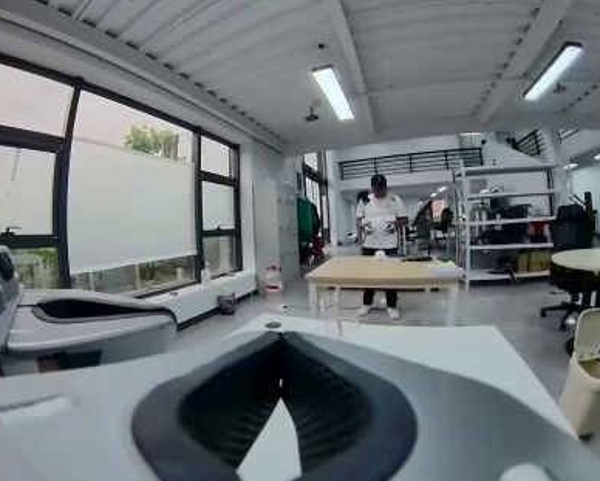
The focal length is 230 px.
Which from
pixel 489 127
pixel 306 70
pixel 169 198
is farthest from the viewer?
pixel 489 127

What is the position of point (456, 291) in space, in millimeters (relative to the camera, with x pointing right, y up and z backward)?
(942, -320, -1268)

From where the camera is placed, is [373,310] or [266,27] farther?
[373,310]

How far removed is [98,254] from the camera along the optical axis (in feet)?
5.867

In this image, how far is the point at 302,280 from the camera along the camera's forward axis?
423.2 centimetres

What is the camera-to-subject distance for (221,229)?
3.449 meters

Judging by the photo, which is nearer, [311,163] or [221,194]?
[221,194]

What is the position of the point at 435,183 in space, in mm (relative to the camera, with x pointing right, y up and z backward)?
(2894, 1166, -4517)

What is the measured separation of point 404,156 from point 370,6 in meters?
3.809

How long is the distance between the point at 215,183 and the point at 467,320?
143.98 inches

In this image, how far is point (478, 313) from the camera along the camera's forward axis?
7.483 feet

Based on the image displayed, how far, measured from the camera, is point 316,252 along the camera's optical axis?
206.03 inches

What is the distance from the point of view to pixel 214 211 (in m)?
3.324

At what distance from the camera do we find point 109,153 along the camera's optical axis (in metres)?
1.816

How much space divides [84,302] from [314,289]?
5.003 feet

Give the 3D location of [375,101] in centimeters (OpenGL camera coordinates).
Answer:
(112.8, 201.4, -299.6)

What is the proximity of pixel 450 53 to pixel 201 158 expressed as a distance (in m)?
3.438

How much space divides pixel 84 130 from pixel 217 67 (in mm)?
1515

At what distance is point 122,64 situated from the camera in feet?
4.744

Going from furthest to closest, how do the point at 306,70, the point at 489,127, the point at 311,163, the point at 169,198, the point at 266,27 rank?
the point at 311,163, the point at 489,127, the point at 169,198, the point at 306,70, the point at 266,27

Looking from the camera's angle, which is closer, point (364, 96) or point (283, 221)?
point (364, 96)

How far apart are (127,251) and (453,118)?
17.177 feet

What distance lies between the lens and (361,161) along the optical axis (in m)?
4.998
